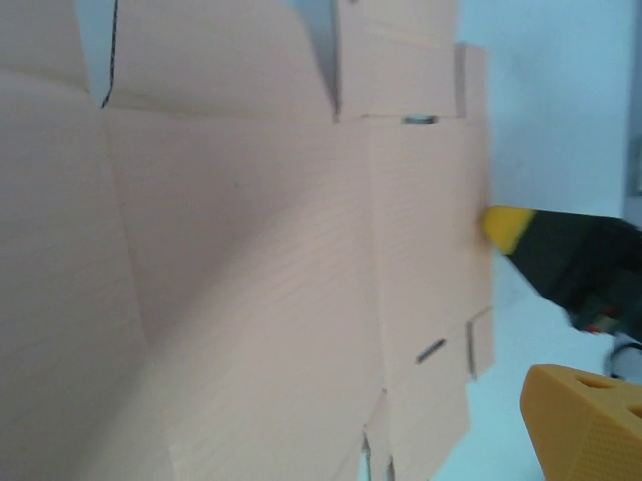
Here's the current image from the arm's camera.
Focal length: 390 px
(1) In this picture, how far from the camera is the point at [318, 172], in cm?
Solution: Approximately 18.8 cm
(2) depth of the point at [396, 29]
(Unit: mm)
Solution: Approximately 217 mm
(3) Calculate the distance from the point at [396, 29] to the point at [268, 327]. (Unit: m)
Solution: Approximately 0.174 m
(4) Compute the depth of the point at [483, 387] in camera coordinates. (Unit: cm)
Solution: Approximately 31.9 cm
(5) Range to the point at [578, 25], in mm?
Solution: Approximately 397 mm
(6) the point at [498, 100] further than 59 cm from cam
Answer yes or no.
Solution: No
